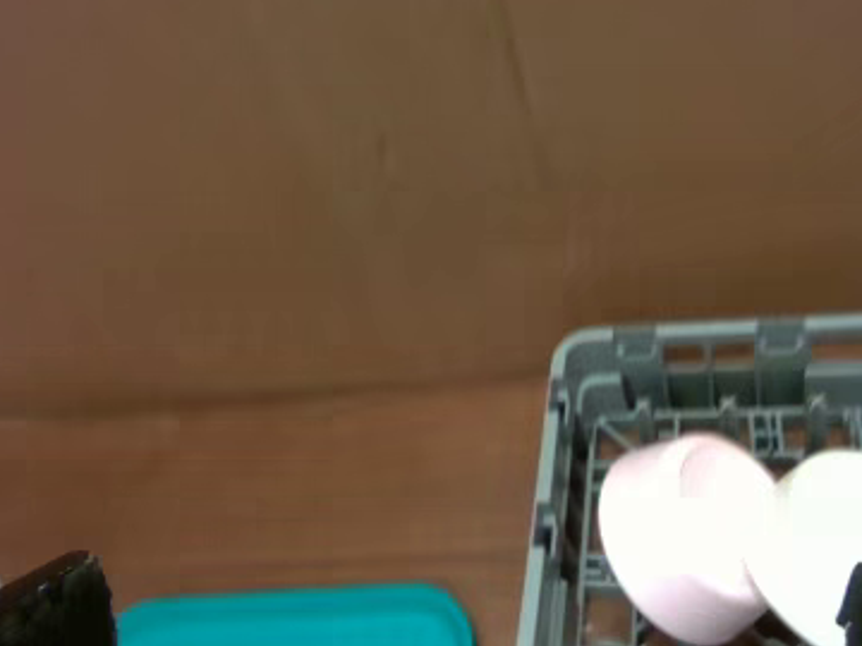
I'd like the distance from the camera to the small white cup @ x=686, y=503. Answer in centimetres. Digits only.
41.1
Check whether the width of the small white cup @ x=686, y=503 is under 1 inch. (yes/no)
no
